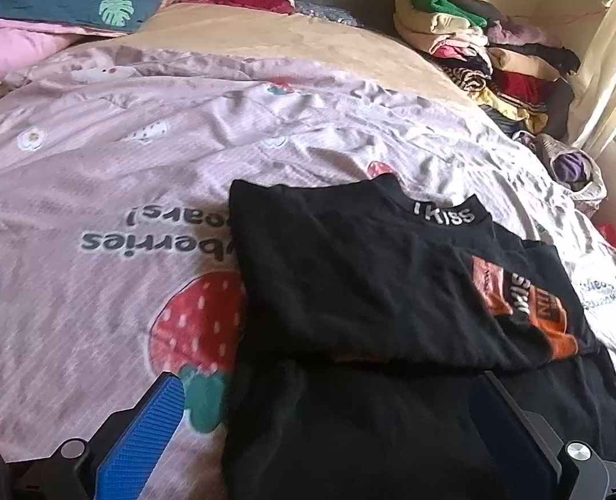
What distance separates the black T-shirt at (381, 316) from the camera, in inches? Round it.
9 inches
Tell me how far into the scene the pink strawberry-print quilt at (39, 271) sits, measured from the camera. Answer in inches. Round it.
8 inches
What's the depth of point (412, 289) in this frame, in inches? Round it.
10 inches
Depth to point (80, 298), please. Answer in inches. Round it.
8 inches
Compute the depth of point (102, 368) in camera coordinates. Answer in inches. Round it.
7 inches
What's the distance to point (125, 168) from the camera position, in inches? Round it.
12 inches
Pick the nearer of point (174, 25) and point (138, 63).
point (138, 63)
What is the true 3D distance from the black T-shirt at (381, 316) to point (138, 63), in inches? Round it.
20 inches
